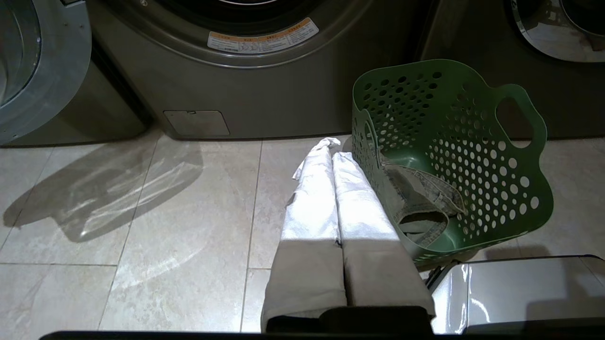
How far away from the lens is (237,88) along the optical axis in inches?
29.20

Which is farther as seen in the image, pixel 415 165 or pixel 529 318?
pixel 415 165

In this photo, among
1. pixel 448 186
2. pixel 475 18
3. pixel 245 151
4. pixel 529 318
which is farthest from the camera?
pixel 245 151

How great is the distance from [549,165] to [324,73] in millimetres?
690

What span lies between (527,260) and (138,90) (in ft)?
2.91

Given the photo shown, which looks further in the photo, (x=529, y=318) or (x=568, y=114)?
(x=568, y=114)

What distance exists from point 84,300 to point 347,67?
0.84 metres

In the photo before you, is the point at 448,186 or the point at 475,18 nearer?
the point at 475,18

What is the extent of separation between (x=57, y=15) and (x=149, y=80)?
9.38 inches

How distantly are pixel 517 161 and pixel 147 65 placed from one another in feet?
2.55

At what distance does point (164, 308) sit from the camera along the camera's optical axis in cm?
71.6

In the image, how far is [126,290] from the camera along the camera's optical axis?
2.426 feet

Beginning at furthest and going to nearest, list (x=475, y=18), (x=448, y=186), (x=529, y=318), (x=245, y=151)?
1. (x=245, y=151)
2. (x=448, y=186)
3. (x=475, y=18)
4. (x=529, y=318)

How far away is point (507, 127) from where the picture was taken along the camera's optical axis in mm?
827

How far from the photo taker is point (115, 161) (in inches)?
36.36

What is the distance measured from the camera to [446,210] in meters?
0.72

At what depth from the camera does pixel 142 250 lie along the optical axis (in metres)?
0.79

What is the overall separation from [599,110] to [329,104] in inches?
26.58

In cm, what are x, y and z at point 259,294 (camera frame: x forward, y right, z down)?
(72.0, -10.0, 29.4)

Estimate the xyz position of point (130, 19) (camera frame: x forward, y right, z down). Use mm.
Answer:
(593, -333, -294)

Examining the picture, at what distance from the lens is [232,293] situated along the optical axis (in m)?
0.72

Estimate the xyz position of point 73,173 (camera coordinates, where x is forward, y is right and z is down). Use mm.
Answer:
(910, -682, 9)

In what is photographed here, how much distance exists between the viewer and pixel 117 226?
2.697ft
